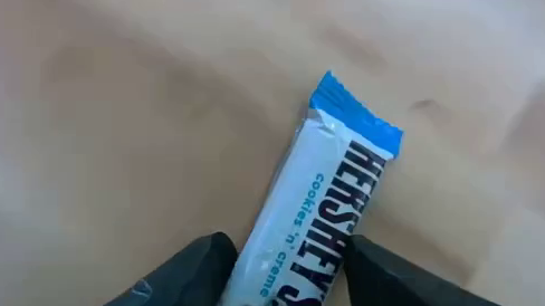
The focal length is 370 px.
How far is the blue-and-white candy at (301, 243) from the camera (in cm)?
9.9
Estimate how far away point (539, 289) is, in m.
0.11
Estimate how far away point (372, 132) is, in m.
0.10
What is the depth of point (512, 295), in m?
0.11
